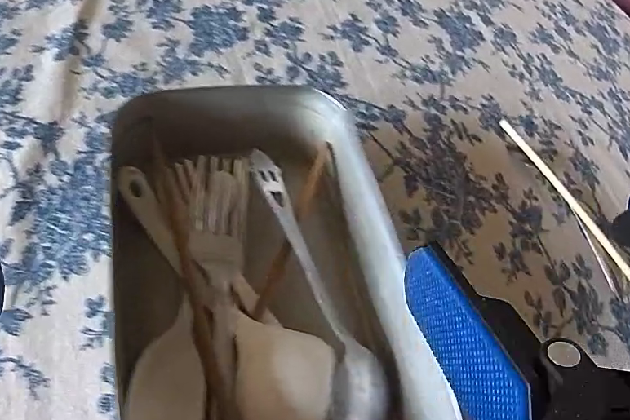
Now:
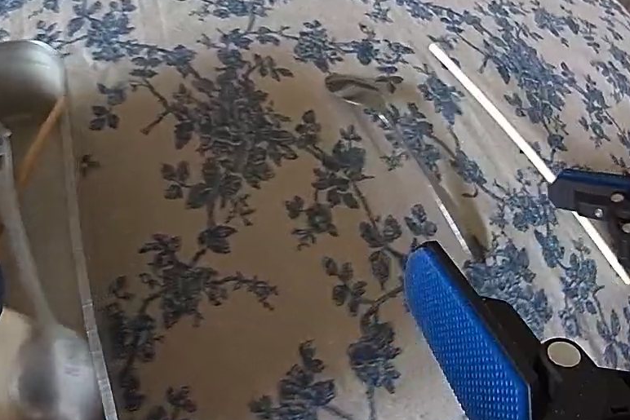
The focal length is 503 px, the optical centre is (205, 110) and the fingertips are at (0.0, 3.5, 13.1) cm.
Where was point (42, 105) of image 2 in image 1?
[308, 147]
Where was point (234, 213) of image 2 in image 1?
[460, 254]
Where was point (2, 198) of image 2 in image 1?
[290, 231]
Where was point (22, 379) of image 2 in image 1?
[333, 397]
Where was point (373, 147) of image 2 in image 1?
[546, 206]
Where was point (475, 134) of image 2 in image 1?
[610, 201]
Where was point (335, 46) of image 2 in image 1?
[507, 119]
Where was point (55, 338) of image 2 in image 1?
[353, 360]
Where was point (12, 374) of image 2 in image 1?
[327, 394]
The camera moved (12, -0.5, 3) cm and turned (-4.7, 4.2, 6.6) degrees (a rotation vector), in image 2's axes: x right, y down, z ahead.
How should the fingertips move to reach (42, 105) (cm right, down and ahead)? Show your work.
Match in image 1: (308, 147)
Lens distortion: small
Without the rotation = (308, 147) rotated by (4.7, -4.2, -6.6) degrees = (271, 96)
Disparity in x = 271 - 42 = 229 px
Pixels from centre = 271 - 205 = 66 px
Depth = (focal length · move right - pixels from centre · move ahead) / disparity = (503 · 12 - 66 · 3) / 229 = (6036 - 198) / 229 = 5838 / 229 = 25.5 cm
Right of the camera ≈ -8.6 cm
Down from the camera ≈ -0.2 cm
Offset = (right, down, depth) - fingertips = (-8.6, -0.2, 25.5) - (0.0, 3.5, 13.1) = (-8.6, -3.7, 12.4) cm
Between the fingers? no
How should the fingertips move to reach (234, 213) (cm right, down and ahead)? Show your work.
Match in image 1: (460, 254)
Lens distortion: too large to triangulate
Estimated depth ≈ 23.8 cm
Right of the camera = (x - centre x) · depth / focal length = (234 - 205) · 23.8 / 503 = 1.4 cm
Down from the camera = (y - centre y) · depth / focal length = (213 - 110) · 23.8 / 503 = 4.9 cm
Offset = (right, down, depth) - fingertips = (1.4, 4.9, 23.8) - (0.0, 3.5, 13.1) = (1.4, 1.4, 10.7) cm
Between the fingers? no
